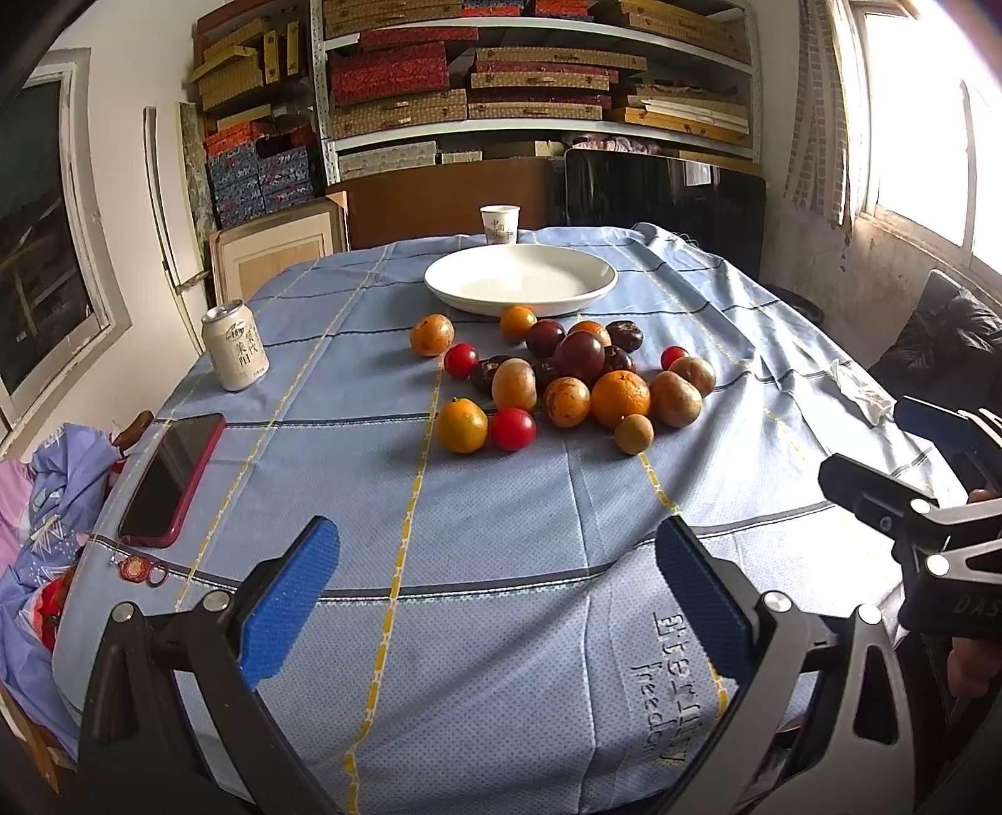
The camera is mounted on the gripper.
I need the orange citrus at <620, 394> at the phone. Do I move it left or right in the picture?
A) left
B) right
A) left
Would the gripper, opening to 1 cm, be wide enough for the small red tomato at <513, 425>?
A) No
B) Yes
A) No
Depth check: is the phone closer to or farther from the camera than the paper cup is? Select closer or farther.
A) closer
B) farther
A) closer
